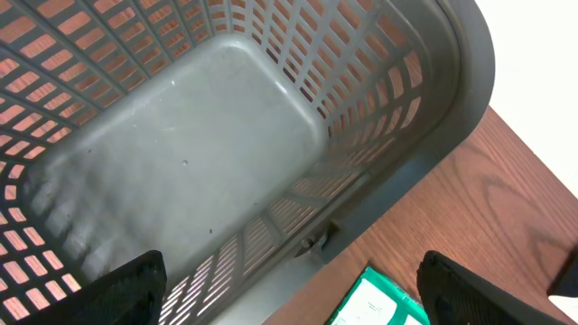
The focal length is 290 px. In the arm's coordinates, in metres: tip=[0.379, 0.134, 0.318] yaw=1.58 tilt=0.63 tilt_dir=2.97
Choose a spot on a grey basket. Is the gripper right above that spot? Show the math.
Grey basket: pixel (181, 154)
Where the gripper would land: (261, 227)
Error right in the picture ≈ -0.110 m
Error up in the picture ≈ 0.092 m
Picture right, in the arm's axes = (cos(yaw), sin(yaw)) = (cos(1.58), sin(1.58)) = (-0.009, 1.000)
Picture up, in the arm's axes = (-sin(yaw), cos(yaw)) = (-1.000, -0.009)
Move = error right × picture right + error up × picture up = -0.110 × (-0.009, 1.000) + 0.092 × (-1.000, -0.009) = (-0.091, -0.111) m
Target = tip + move = (0.379, 0.134) + (-0.091, -0.111) = (0.288, 0.023) m
Distance to move = √((-0.091)² + (-0.111)²) = 0.144 m
Lined up (within 0.02 m)? 0.144 ≥ 0.02, so no
